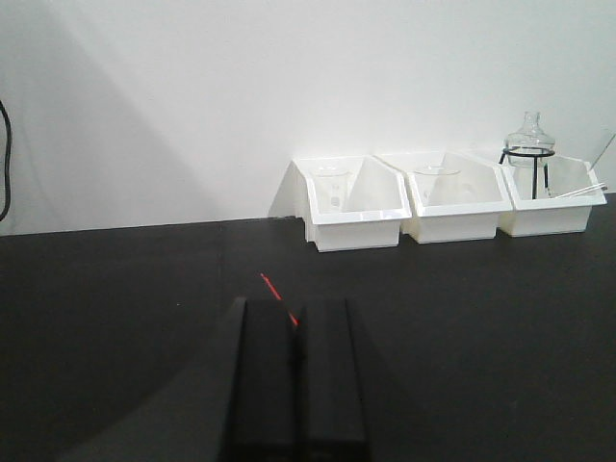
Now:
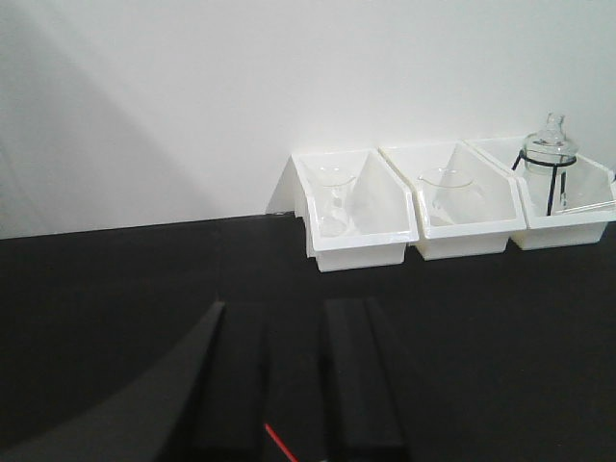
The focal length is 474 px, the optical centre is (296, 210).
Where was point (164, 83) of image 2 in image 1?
[178, 88]
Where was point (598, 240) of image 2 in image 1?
[584, 228]
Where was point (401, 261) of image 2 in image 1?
[396, 243]
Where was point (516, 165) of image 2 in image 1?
[501, 161]
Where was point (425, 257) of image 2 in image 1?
[419, 241]
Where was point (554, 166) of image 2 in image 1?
[535, 157]
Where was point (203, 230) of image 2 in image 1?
[208, 227]
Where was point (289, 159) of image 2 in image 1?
[290, 163]
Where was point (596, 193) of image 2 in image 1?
[577, 183]
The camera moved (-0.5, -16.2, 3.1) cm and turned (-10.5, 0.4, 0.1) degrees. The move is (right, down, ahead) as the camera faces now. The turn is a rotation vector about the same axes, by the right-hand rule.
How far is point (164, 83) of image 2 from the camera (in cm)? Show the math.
Same point in image 1: (178, 88)
Lens distortion: small
Without the rotation = (178, 88) rotated by (10.5, -0.4, -0.1) degrees = (166, -10)
Parallax in y = -10 - 83 = -93 px
Pixels from centre = -10 - 210 = -220 px
Depth = (focal length * move down - pixels from centre * move ahead) / parallax = (474 * (-16.2) - (-220) * 3.1) / (-93) = (-7678.8 - (-682)) / (-93) = -6996.8 / (-93) = 75.2 cm
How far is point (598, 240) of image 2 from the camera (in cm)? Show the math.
Same point in image 1: (584, 228)
Lens distortion: small
Without the rotation = (584, 228) rotated by (10.5, -0.4, -0.1) degrees = (582, 140)
Parallax in y = 140 - 240 = -100 px
Pixels from centre = 140 - 210 = -70 px
Depth = (focal length * move down - pixels from centre * move ahead) / parallax = (474 * (-16.2) - (-70) * 3.1) / (-100) = (-7678.8 - (-217)) / (-100) = -7461.8 / (-100) = 74.6 cm
